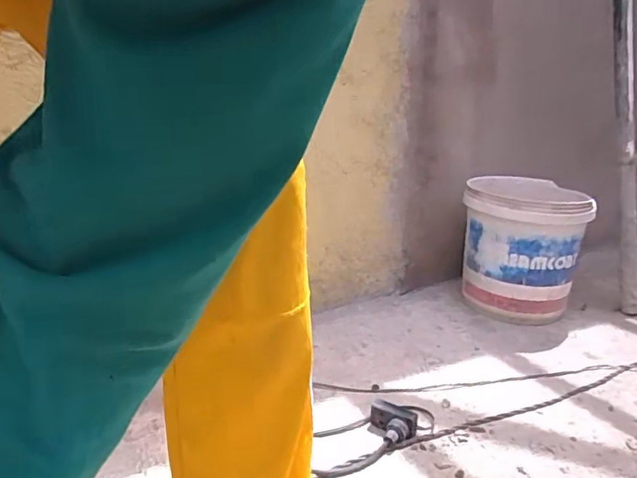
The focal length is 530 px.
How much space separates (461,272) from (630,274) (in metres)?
0.435

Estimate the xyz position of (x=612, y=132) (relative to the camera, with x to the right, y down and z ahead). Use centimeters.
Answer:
(80.8, -29.3, 144.5)

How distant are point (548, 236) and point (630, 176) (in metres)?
0.362

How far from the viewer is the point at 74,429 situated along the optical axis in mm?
227

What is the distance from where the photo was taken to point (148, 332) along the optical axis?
0.763ft

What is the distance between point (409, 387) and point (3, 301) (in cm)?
89.4

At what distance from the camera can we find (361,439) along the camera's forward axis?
88.2 centimetres

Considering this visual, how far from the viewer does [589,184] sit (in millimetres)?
1525

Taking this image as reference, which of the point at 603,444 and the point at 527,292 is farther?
the point at 527,292

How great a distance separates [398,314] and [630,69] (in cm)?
86.6

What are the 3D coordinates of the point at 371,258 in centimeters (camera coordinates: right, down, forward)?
(13.7, 5.0, 136.6)

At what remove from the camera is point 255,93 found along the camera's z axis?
20.2 cm

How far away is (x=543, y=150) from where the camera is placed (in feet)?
5.774

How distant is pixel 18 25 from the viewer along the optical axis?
42.3cm

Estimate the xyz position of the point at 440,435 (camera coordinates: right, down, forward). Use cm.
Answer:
(20.7, 33.3, 89.0)

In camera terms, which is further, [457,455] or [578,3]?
[578,3]

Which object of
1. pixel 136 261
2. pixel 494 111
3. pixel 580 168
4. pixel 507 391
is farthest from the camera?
pixel 580 168

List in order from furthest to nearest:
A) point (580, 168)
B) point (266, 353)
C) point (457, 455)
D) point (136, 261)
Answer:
1. point (580, 168)
2. point (457, 455)
3. point (266, 353)
4. point (136, 261)

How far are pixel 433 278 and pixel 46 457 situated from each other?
1.338 metres

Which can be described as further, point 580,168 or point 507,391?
point 580,168

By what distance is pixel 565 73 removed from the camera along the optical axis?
5.349ft

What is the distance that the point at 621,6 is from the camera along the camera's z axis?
135.8cm

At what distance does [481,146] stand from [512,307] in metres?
0.444
